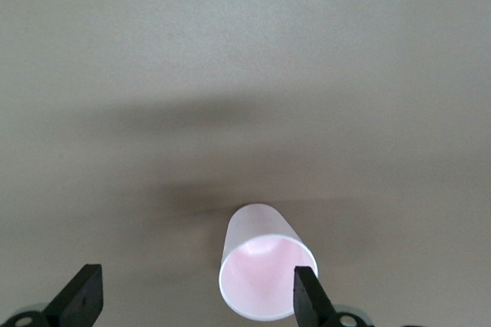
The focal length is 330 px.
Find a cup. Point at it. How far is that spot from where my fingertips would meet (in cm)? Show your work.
Where the fingertips would meet: at (199, 273), depth ≈ 16.4 cm
Cup: at (262, 273), depth ≈ 30.5 cm
Ahead = object depth − fingertip depth = 30.5 − 16.4 = 14.1 cm
Right of the fingertips ≈ 4.9 cm
Down from the fingertips ≈ 5.3 cm
Total distance = √(ahead² + right² + down²) = √(14.1² + 4.9² + 5.3²) = 15.8 cm
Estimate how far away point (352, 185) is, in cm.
31.9
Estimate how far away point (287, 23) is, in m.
0.28
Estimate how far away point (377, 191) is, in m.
0.32
